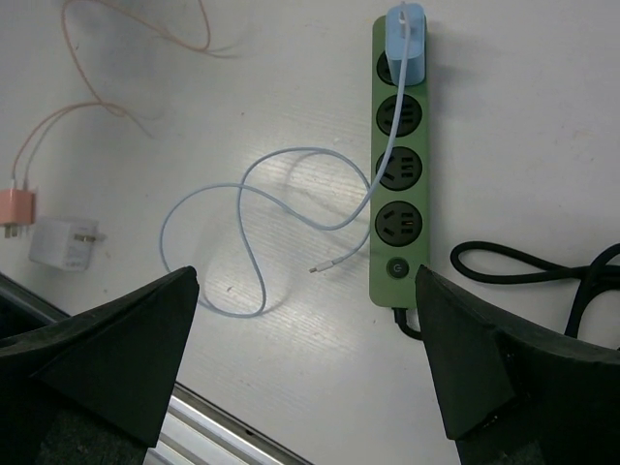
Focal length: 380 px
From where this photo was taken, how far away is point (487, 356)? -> around 8.4 centimetres
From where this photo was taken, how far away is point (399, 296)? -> around 29.5 centimetres
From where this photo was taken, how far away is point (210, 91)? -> around 41.2 centimetres
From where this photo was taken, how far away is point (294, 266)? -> around 35.8 centimetres
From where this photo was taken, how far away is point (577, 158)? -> around 29.2 centimetres
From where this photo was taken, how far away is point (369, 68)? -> around 35.6 centimetres
